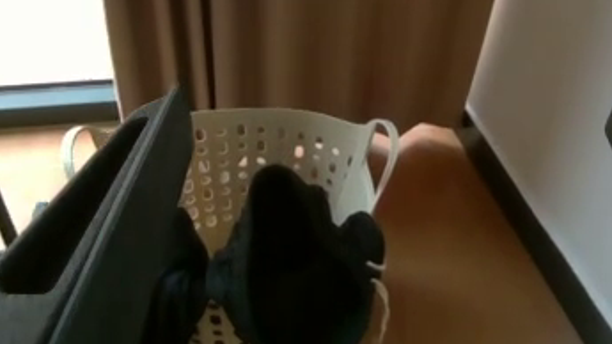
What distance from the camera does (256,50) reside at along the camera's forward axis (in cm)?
115.6

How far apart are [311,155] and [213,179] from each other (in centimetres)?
18.1

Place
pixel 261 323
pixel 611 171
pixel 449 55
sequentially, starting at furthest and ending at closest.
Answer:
1. pixel 449 55
2. pixel 611 171
3. pixel 261 323

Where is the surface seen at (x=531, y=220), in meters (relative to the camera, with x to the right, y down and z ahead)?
(0.471, 0.102, 1.161)

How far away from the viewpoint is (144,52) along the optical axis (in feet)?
3.701

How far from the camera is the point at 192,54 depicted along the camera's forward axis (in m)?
1.133

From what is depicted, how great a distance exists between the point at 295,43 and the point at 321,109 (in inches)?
7.47

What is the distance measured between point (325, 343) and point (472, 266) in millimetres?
568

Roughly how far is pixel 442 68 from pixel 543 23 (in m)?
0.305

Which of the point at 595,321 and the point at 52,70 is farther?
the point at 52,70

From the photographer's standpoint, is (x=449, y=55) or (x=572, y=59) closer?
(x=572, y=59)

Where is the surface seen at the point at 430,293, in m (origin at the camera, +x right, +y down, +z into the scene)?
(0.238, 0.230, 1.086)

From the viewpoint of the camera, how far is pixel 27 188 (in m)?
1.251

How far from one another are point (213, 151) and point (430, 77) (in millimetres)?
601

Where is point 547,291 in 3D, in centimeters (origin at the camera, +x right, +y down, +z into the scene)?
(47.4, 23.5, 109.4)

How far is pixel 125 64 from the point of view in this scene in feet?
3.705

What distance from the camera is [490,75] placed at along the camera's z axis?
51.16 inches

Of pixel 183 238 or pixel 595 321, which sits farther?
pixel 595 321

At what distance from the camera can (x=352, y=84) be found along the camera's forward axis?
1300 mm

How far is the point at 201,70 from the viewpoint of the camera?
1.158m

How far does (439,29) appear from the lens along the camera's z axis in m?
1.265

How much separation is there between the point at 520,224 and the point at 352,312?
0.663m

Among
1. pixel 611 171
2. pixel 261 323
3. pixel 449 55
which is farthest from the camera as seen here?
pixel 449 55
